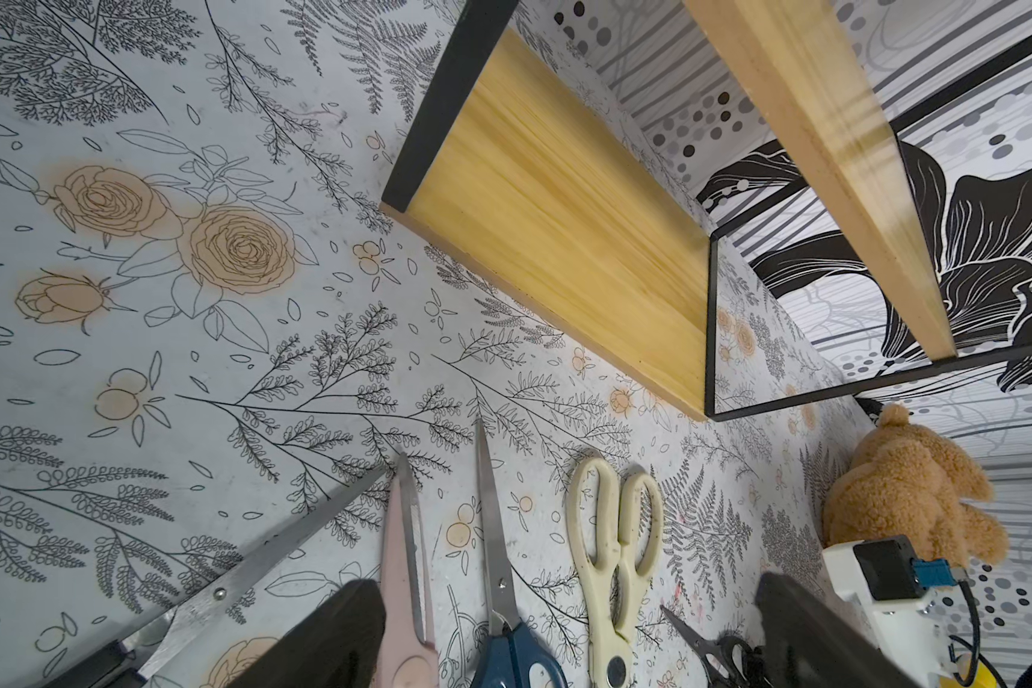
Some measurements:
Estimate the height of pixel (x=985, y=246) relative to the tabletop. Around 19.1 centimeters
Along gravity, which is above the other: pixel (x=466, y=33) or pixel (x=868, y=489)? Pixel (x=466, y=33)
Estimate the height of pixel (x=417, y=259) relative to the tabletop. Around 0.0 centimeters
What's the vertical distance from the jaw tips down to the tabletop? Around 12.1 centimeters
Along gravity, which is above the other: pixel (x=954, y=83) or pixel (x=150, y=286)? Pixel (x=954, y=83)
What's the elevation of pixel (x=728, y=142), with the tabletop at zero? Around 4.7 centimeters
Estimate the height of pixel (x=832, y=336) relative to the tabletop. Around 1.9 centimeters
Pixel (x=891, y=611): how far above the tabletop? Around 10.8 centimeters
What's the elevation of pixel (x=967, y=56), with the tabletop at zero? Around 22.3 centimeters
